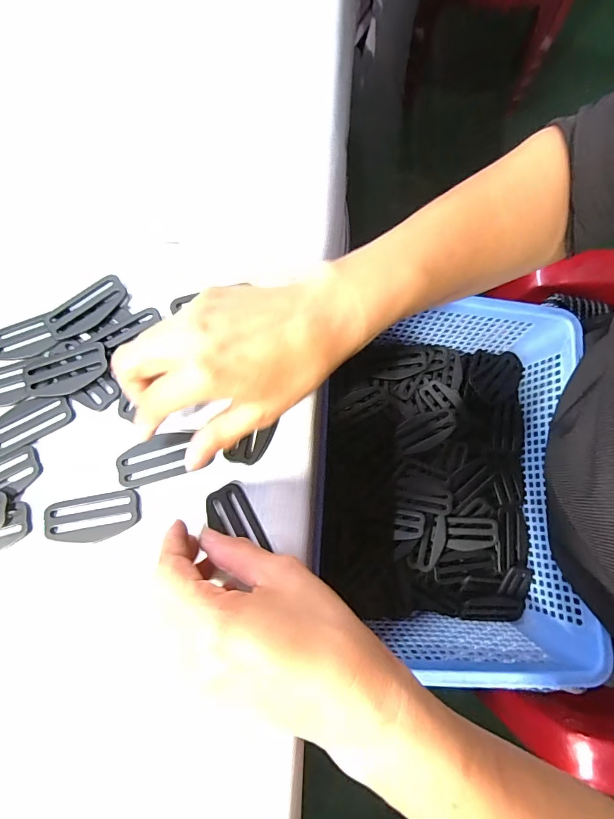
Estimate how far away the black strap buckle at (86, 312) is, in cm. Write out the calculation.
Edges: (51, 333), (124, 286)
True span: about 6.2 cm
Span in the image = sqrt((124 - 51)^2 + (333 - 286)^2) = 87 px
Focal length: about 410 px
Distance = focal length * true span / span in the image = 410 * 6.2 / 87 = 29.2 cm
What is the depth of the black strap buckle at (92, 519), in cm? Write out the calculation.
Edges: (44, 529), (140, 511)
True span: about 6.2 cm
Span in the image = sqrt((140 - 44)^2 + (529 - 511)^2) = 98 px
Distance = focal length * true span / span in the image = 410 * 6.2 / 98 = 25.9 cm
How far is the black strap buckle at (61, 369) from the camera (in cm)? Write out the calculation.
Edges: (26, 389), (106, 358)
True span: about 5.8 cm
Span in the image = sqrt((106 - 26)^2 + (389 - 358)^2) = 86 px
Distance = focal length * true span / span in the image = 410 * 5.8 / 86 = 27.7 cm
